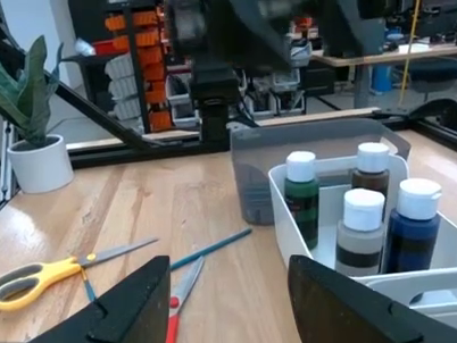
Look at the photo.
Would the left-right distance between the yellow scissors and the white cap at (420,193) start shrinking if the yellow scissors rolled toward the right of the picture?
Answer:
yes
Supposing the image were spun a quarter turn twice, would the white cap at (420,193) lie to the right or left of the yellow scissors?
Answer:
left
